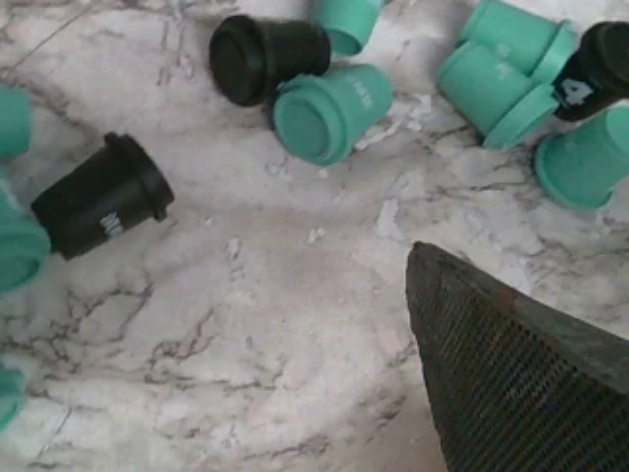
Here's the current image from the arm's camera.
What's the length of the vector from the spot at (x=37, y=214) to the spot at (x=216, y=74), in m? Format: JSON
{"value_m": 0.095}
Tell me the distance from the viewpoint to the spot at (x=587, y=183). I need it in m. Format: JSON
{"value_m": 0.329}
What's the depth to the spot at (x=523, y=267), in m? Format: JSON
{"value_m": 0.330}
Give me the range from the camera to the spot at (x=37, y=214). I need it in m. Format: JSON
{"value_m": 0.244}
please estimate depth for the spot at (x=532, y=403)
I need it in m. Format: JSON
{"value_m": 0.101}
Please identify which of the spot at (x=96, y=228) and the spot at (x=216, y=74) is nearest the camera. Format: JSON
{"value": "spot at (x=96, y=228)"}
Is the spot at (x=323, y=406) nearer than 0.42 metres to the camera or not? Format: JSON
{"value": true}
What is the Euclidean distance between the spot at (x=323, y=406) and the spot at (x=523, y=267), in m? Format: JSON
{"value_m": 0.107}
